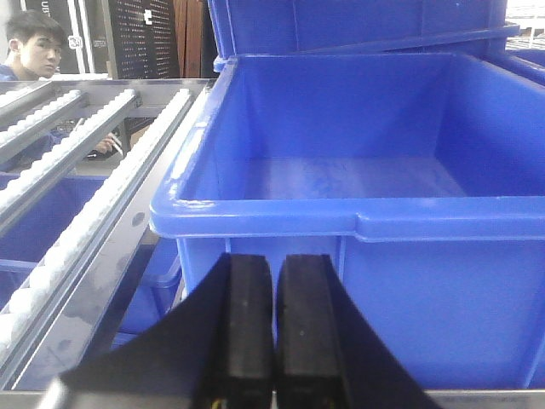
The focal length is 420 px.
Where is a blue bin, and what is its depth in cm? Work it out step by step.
Location: (249, 25)
Edges: (215, 35), (510, 35)
Size in pixels = 510 - 215 = 295 px
Physical size ≈ 44.8 cm
Depth = focal length · physical size / size in pixels = 420 · 44.8 / 295 = 63.8 cm
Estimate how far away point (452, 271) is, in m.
0.262
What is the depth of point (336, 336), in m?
0.083
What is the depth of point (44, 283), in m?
0.449
